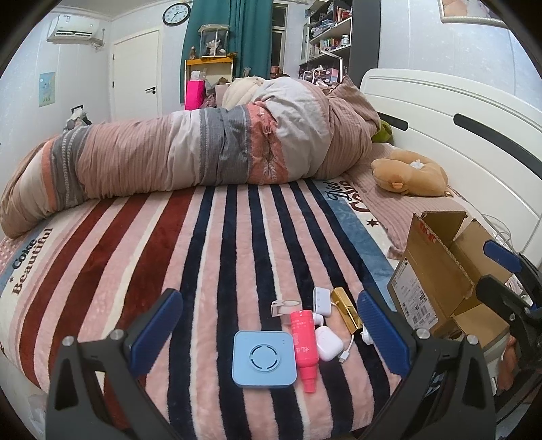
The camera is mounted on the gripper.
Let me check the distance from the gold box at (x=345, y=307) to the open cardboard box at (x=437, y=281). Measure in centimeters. 15.5 cm
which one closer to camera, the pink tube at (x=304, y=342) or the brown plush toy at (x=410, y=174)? the pink tube
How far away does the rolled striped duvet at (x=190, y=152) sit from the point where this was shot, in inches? 20.7 in
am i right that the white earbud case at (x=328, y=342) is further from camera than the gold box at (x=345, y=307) no
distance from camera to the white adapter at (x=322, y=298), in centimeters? 32.7 cm
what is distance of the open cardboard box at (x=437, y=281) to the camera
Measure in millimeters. 210 mm
